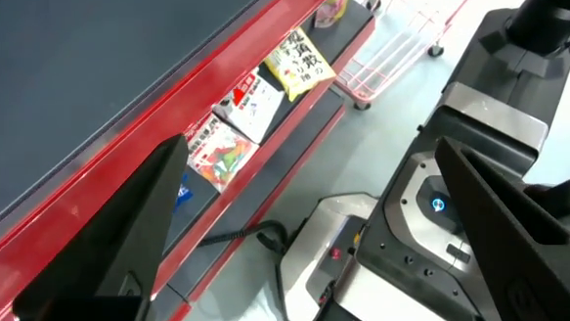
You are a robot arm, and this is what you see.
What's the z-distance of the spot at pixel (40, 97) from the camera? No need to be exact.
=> 224 mm
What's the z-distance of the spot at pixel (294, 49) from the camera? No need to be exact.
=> 760 mm
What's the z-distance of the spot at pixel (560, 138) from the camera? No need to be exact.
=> 1433 mm
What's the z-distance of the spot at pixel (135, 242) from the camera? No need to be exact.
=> 85 mm
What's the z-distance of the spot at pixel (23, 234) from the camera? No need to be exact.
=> 195 mm
